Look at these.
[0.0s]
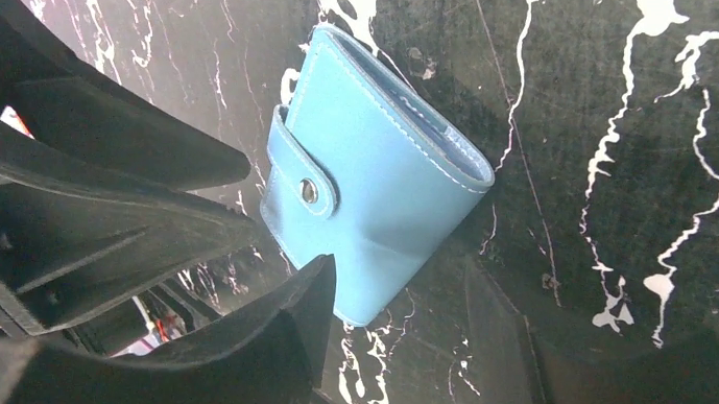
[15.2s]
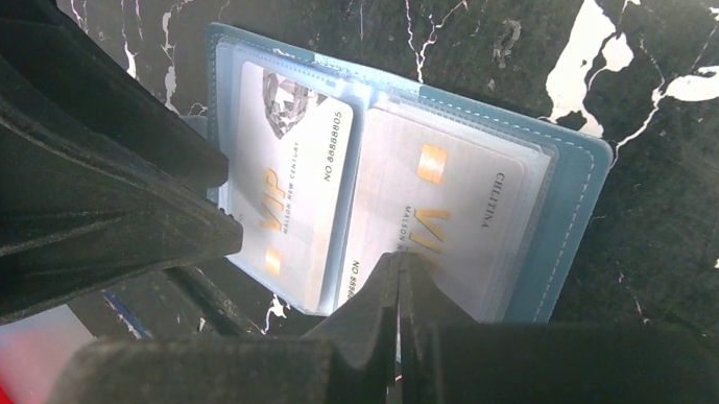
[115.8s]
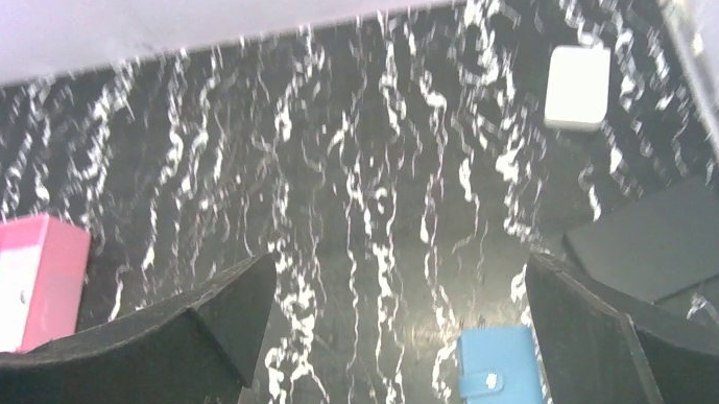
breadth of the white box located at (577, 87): 0.073 m
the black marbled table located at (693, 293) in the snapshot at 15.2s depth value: 0.117 m
